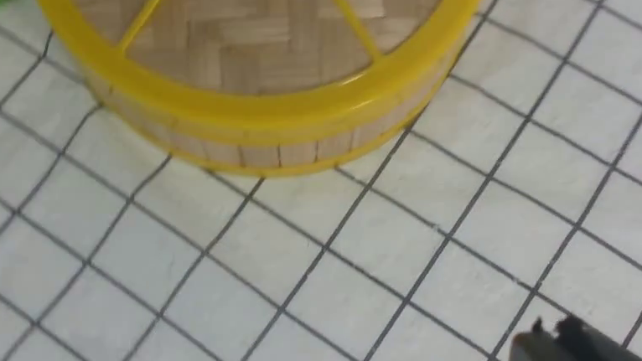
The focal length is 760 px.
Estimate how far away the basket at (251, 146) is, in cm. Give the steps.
True size ≈ 18.6 cm
Opposite edges: (55, 34), (467, 34)
Size in the image = 467 - 55 = 412 px
Distance = focal length · true size / size in the image = 760 · 18.6 / 412 = 34.3 cm
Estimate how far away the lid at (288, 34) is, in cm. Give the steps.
True size ≈ 18.5 cm
Opposite edges: (56, 34), (466, 34)
Size in the image = 466 - 56 = 410 px
Distance = focal length · true size / size in the image = 760 · 18.5 / 410 = 34.3 cm
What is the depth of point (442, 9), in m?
0.34
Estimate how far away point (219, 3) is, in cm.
33.5
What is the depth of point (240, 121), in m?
0.33
